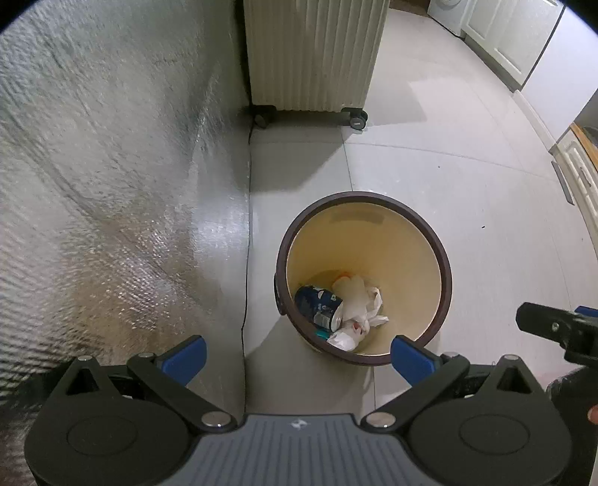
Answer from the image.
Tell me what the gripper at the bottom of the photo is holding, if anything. Nothing, it's empty.
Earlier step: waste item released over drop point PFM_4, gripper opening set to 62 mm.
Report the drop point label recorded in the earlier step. The recorded drop point was PFM_4.
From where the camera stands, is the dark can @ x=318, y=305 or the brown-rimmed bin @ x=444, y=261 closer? The brown-rimmed bin.
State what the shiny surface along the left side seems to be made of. It seems to be made of a silvery, foil-like sheet.
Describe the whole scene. The camera looks down at a pale tiled floor in a home, with an open round container holding a few pieces of rubbish in the middle. A shiny silver surface runs along the left, and a pale ribbed unit on casters stands behind the container. White cabinets are visible at the upper right, and a black gripper with blue pads reaches in from the bottom.
